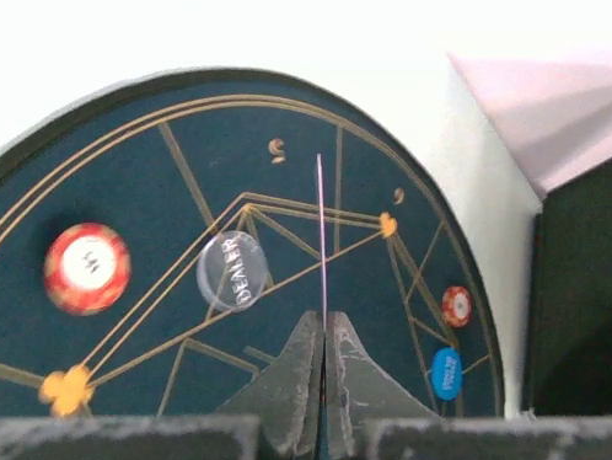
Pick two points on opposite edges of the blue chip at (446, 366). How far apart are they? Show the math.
True span: about 5.2 cm
Edges: (446, 347), (446, 400)
Span in the image = 400 - 347 = 53 px
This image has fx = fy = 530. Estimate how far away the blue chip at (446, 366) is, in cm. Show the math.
Distance = focal length * true span / span in the image = 530 * 5.2 / 53 = 52.0 cm
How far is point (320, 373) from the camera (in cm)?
9.9
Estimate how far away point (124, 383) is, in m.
0.285
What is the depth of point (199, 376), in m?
0.320
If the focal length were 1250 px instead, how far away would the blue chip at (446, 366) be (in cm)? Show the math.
Distance = focal length * true span / span in the image = 1250 * 5.2 / 53 = 122.6 cm
